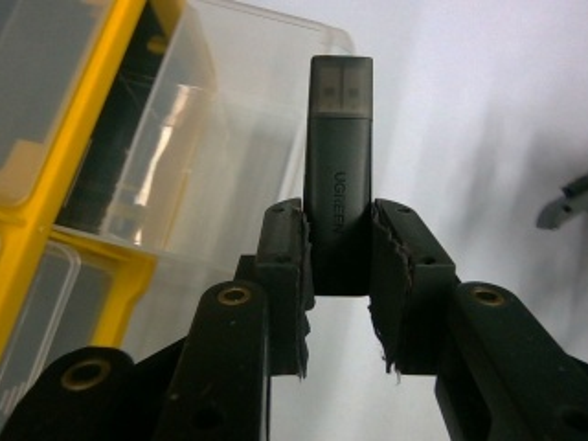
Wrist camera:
Prompt: Depth estimate for pixel (484, 271), please.
Response: around 25.9 cm

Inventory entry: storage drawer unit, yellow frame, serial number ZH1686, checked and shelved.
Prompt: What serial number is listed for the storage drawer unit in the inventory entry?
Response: ZH1686

Prompt: does the camera sit more than 20 cm from pixel (355, 280)
True or false?
Response: false

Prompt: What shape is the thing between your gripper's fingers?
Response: It is a slim, elongated rectangular block.

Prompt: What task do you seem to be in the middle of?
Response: Picking up or placing a USB stick

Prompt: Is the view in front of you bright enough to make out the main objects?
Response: Yes, the scene is lit well enough to see the main objects, though the picture is a little soft.

Prompt: Which is more close to camera, the black USB stick seen at (337, 146) or pixel (39, 228)?
Response: the black USB stick seen at (337, 146)

